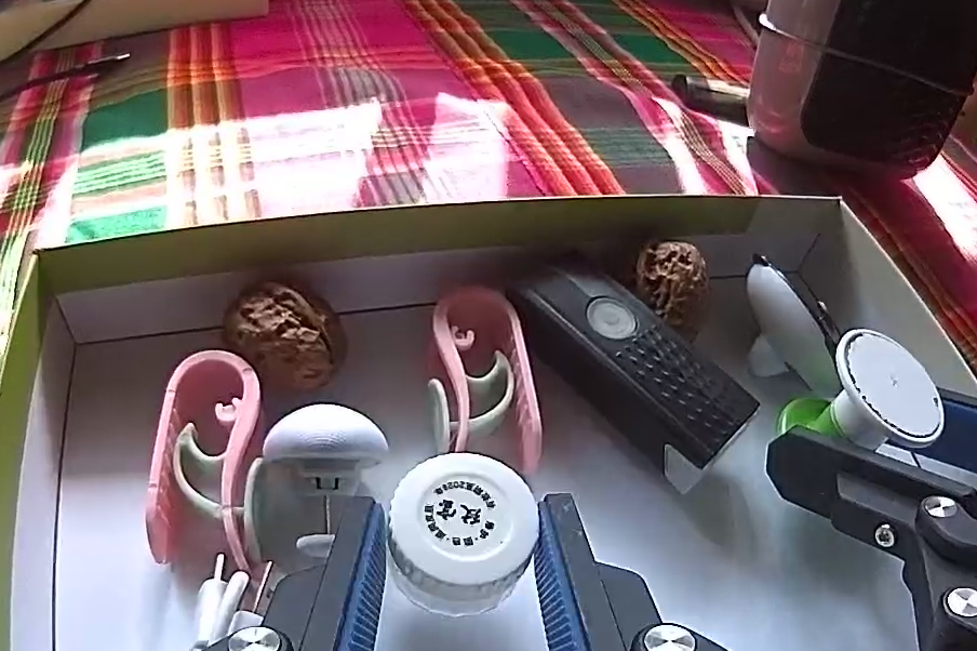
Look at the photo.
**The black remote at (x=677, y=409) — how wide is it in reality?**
~2.7 centimetres

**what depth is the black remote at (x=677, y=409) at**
~14.5 centimetres

